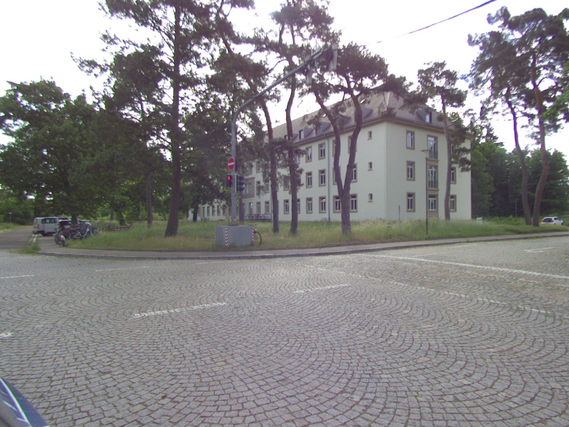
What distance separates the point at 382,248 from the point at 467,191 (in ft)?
118

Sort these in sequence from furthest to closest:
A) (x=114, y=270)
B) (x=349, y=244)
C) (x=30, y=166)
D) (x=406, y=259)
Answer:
(x=30, y=166) → (x=349, y=244) → (x=406, y=259) → (x=114, y=270)

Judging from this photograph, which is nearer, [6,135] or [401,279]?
[401,279]

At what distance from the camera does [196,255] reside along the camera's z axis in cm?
1618

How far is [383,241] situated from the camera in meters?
20.4

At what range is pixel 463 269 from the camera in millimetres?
10746

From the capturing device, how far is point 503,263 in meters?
12.2

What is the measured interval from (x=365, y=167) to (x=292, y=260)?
29738 millimetres

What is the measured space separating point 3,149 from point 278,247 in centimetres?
2552

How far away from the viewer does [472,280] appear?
8.95 m

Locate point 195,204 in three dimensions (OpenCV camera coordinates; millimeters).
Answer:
(-14914, -1515, 63027)

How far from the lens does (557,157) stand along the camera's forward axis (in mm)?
74555

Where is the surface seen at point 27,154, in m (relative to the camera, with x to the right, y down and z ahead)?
(-18.97, -4.27, 28.32)

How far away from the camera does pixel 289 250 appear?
17.0 m

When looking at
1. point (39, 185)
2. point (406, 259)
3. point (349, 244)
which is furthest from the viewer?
point (39, 185)

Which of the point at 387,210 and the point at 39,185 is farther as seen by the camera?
the point at 387,210

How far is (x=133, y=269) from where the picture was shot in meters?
11.9

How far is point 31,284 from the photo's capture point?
9107 millimetres

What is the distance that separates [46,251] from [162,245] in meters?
7.07

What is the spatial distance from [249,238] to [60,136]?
21.0 metres

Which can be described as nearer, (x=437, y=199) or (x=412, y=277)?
(x=412, y=277)

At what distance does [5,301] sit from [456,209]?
157 feet

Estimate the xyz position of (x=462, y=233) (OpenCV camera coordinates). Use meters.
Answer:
(12.64, 1.35, 25.34)
